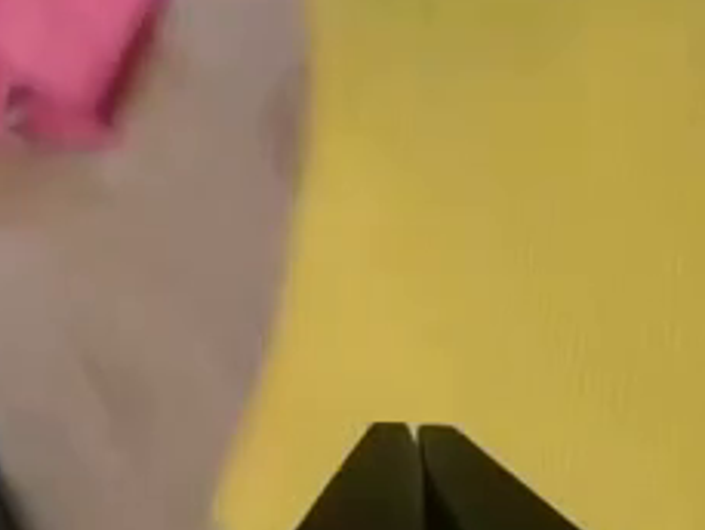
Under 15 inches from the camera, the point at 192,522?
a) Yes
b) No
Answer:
a
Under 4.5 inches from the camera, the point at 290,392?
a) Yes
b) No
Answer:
b
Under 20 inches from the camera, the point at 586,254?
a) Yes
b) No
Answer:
a
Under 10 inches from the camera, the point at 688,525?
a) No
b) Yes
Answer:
b
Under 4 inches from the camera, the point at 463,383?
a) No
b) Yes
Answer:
a
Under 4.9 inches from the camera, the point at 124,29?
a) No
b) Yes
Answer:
a
